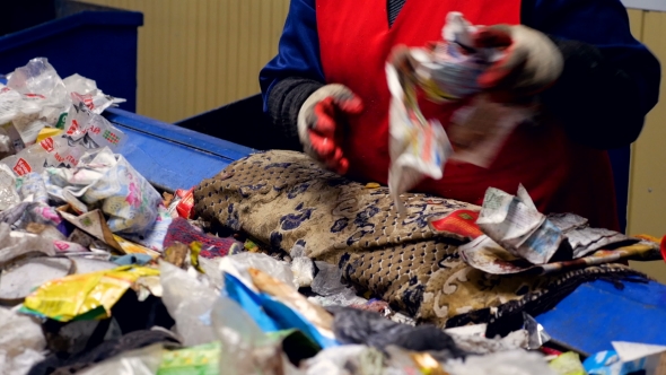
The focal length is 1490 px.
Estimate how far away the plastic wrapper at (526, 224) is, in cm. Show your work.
Endpoints: (486, 190), (548, 262)
Actual size: about 14.6 cm
Size in the image = sqrt((548 - 486)^2 + (262 - 190)^2) = 95 px
Distance = focal length * actual size / size in the image = 1490 * 14.6 / 95 = 229.0 cm
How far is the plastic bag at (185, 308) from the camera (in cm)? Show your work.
Endpoints: (180, 267), (188, 346)
Actual size: about 11.3 cm
Size in the image = sqrt((188 - 180)^2 + (346 - 267)^2) = 79 px
Distance = focal length * actual size / size in the image = 1490 * 11.3 / 79 = 213.1 cm
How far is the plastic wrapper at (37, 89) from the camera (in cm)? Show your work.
Endpoints: (7, 75), (56, 122)
Actual size: about 15.1 cm
Size in the image = sqrt((56 - 7)^2 + (122 - 75)^2) = 68 px
Distance = focal length * actual size / size in the image = 1490 * 15.1 / 68 = 330.9 cm
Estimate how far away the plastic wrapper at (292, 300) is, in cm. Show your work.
Endpoints: (247, 270), (332, 324)
Actual size: about 14.0 cm
Size in the image = sqrt((332 - 247)^2 + (324 - 270)^2) = 101 px
Distance = focal length * actual size / size in the image = 1490 * 14.0 / 101 = 206.5 cm
